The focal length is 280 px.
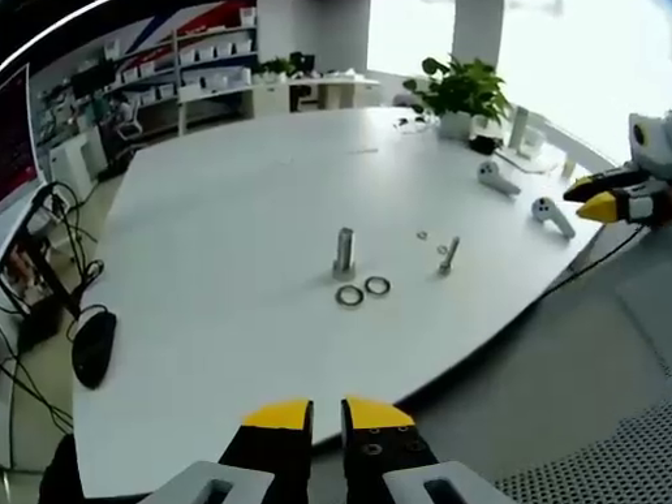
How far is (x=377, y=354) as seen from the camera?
11.07 inches

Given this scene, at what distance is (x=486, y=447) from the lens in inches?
7.67

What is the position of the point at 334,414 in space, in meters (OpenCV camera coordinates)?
(0.000, 0.153, 0.229)

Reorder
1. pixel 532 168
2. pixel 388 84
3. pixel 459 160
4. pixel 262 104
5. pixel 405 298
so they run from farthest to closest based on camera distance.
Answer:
pixel 388 84 > pixel 262 104 > pixel 532 168 > pixel 459 160 > pixel 405 298

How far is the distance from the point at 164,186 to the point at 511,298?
2.549ft

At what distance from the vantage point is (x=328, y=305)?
13.05 inches

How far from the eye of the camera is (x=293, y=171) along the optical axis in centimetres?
62.8

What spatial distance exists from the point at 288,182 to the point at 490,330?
0.477 m

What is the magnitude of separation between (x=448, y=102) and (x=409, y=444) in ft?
3.580

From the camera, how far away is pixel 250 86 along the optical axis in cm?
256.0

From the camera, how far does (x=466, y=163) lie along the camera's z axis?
0.760 metres

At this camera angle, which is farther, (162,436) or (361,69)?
(361,69)

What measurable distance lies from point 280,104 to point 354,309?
3.083 m

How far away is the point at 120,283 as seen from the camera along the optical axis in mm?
342

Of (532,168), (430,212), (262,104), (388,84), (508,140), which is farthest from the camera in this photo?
(388,84)

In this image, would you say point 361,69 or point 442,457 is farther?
point 361,69

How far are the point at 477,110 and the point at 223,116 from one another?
15.883 feet

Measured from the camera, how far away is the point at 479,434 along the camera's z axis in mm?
208

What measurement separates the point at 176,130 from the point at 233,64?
66.37 inches

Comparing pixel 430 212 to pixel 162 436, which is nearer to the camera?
pixel 162 436

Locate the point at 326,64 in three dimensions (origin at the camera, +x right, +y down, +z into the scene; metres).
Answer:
(-0.122, -3.327, 4.055)

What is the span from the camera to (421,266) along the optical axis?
39.1 cm

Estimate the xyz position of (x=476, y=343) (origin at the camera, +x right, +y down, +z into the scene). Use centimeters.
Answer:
(17.2, 10.6, 29.1)
